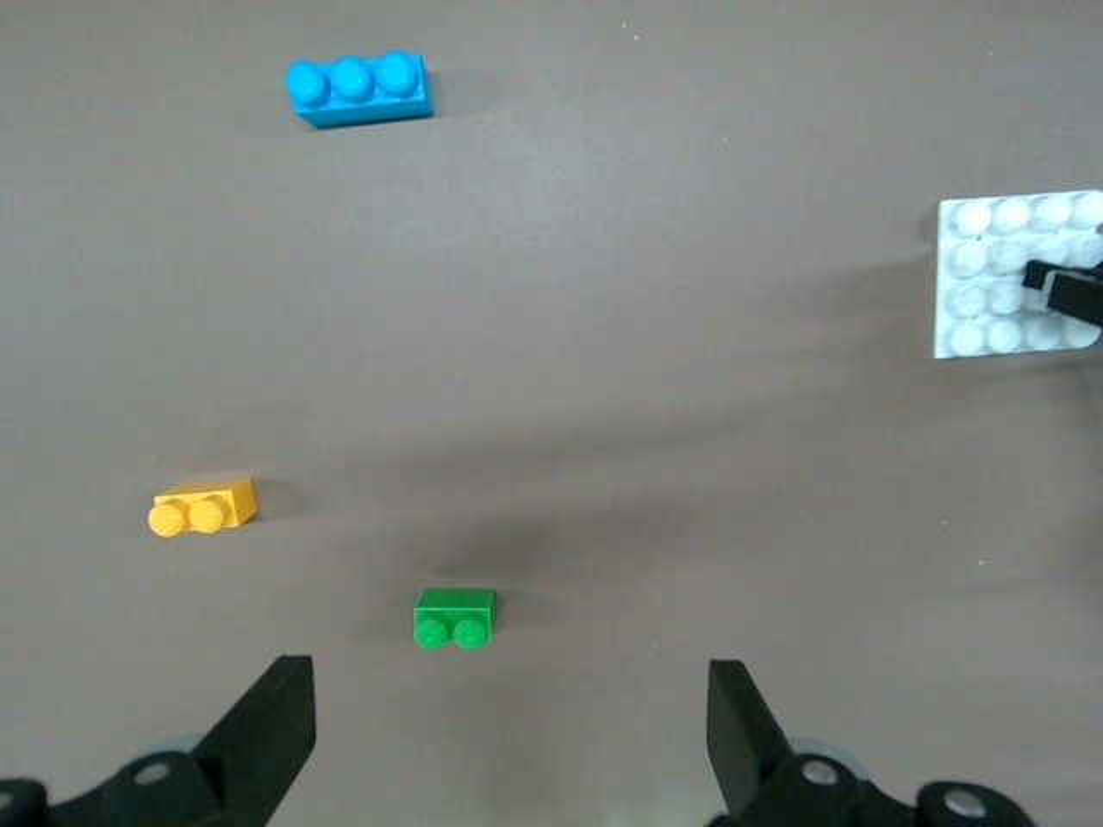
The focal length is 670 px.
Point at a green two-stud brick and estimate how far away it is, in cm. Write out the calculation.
Location: (457, 615)
Edge pixels: (414, 619), (492, 619)
Size in the image = 492 - 414 = 78 px
Actual size ≈ 6.3 cm
Distance from the camera = focal length * actual size / size in the image = 670 * 6.3 / 78 = 54.1 cm
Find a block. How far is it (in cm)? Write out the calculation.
Location: (350, 90)
Edge pixels: (289, 96), (428, 81)
Size in the image = sqrt((428 - 289)^2 + (96 - 81)^2) = 140 px
Actual size ≈ 9.6 cm
Distance from the camera = focal length * actual size / size in the image = 670 * 9.6 / 140 = 45.9 cm
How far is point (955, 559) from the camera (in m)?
0.593
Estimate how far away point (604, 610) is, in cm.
59.2
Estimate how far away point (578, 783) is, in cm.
62.6
